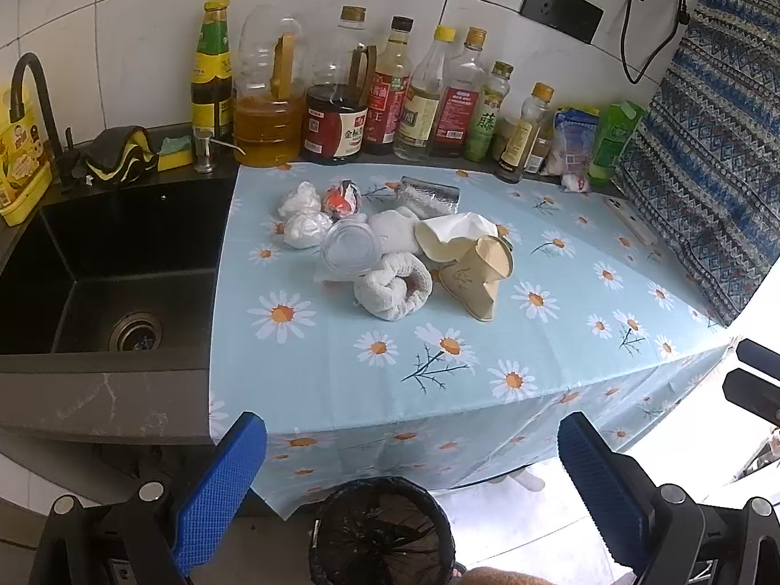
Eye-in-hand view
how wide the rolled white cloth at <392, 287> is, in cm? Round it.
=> Around 7cm across.
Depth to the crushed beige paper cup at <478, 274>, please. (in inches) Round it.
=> Roughly 14in.
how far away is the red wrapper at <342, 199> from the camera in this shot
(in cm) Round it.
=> I'd estimate 43cm.
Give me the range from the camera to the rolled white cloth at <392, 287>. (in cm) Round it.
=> Around 35cm.
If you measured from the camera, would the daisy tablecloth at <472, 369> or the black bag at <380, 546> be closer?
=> That would be the daisy tablecloth.
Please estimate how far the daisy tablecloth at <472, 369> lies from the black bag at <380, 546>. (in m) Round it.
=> About 0.49m.
